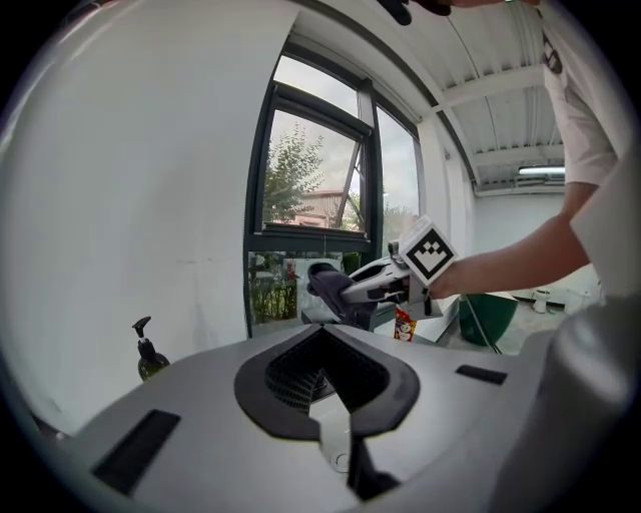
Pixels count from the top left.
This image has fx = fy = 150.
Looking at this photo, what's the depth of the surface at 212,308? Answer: Approx. 0.299 meters
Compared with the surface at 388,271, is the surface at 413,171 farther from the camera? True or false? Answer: True
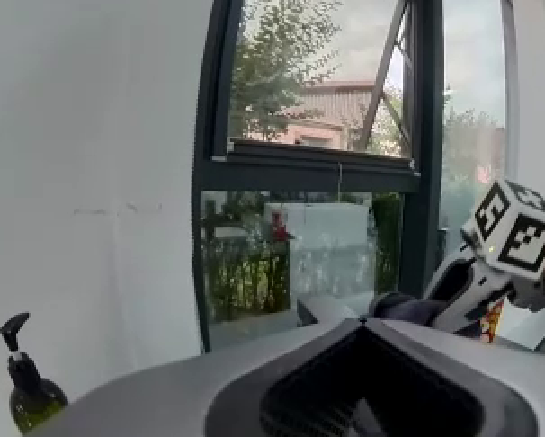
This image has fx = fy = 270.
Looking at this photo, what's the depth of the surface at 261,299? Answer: Approx. 0.927 meters
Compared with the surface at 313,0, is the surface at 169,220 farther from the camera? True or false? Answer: False
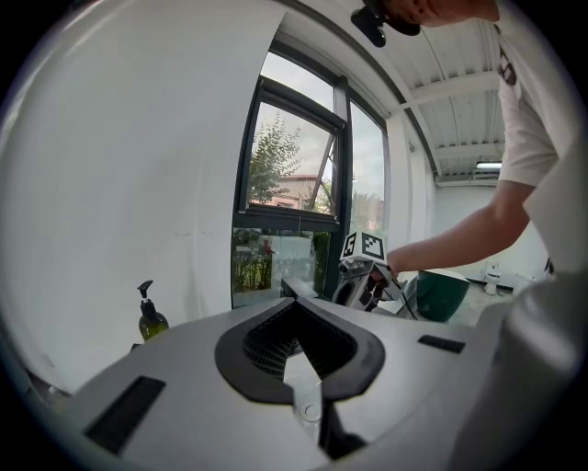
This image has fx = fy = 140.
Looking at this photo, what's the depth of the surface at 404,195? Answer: Approx. 1.217 meters
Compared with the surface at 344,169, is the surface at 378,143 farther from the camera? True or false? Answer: True
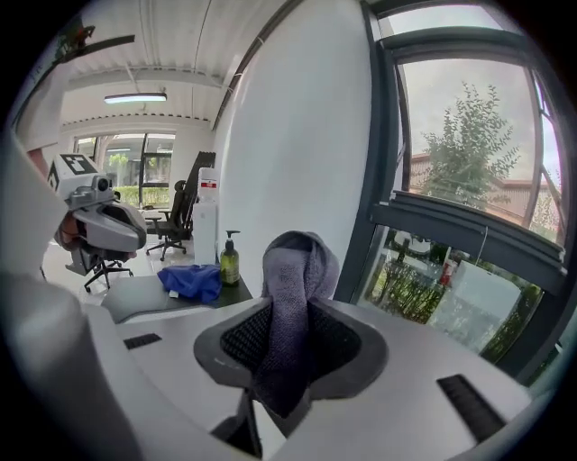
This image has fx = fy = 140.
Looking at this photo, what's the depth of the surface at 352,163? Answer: Approx. 0.350 meters
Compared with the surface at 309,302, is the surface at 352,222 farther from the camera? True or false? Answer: True
